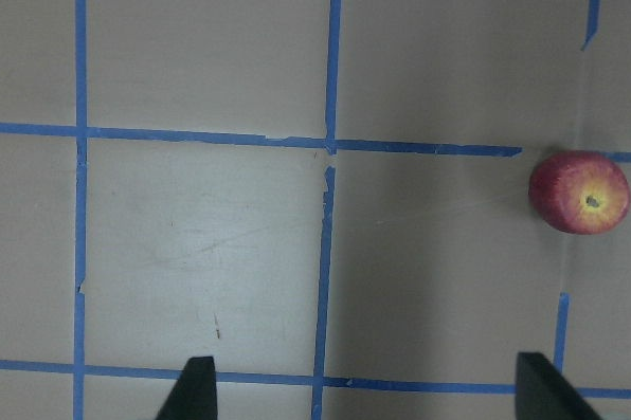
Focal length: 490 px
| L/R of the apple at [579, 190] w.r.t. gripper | Right. |
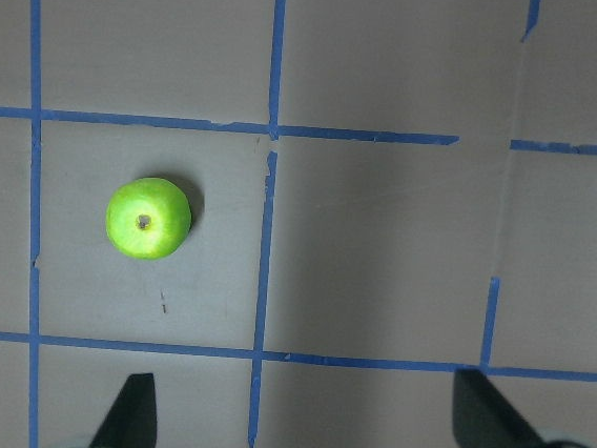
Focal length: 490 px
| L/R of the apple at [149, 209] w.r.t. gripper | Left. |
